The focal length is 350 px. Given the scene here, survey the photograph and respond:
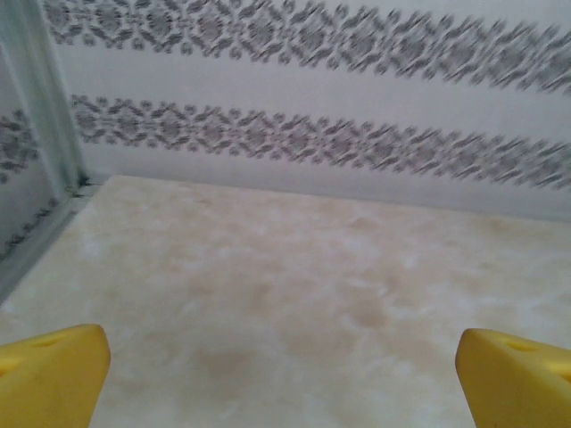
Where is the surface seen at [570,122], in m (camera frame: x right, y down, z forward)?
(0.379, -0.123, 0.453)

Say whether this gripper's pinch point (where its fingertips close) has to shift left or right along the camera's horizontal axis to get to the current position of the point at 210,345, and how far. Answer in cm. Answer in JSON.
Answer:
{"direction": "left", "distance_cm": 6.3}

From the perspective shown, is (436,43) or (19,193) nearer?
(436,43)

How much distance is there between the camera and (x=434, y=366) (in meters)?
0.313

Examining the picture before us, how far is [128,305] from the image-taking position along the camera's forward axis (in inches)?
13.35

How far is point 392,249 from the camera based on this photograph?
434 mm

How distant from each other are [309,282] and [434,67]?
299mm

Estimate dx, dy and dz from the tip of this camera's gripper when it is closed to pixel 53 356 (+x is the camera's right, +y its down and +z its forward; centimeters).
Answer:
(-4.9, -0.5, -2.0)

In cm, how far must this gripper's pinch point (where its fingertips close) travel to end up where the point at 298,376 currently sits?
22.7

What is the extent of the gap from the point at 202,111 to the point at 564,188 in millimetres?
535

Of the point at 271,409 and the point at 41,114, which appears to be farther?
the point at 41,114

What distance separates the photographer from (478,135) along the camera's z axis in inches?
18.57

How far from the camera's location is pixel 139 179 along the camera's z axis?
0.509m

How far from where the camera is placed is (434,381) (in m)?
0.303

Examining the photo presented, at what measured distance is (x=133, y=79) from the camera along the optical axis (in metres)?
0.454

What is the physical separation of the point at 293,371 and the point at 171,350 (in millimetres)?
108

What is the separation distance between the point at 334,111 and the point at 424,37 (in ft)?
0.437

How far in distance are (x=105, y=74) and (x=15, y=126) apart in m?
0.126

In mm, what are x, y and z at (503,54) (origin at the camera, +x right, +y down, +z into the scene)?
(264, -191, 408)

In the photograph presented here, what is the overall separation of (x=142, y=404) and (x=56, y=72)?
42.0 centimetres

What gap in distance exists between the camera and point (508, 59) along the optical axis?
16.20 inches

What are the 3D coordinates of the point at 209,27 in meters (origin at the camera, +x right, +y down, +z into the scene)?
(-0.083, -0.224, 0.411)

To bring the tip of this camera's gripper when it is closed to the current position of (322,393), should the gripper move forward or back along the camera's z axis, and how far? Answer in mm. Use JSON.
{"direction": "forward", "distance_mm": 193}

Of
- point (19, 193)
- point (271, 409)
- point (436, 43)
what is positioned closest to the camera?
point (271, 409)

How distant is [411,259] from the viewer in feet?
1.384

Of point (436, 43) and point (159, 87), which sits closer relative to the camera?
point (436, 43)

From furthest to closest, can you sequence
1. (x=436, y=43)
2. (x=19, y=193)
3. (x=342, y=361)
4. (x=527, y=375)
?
(x=19, y=193) → (x=436, y=43) → (x=342, y=361) → (x=527, y=375)
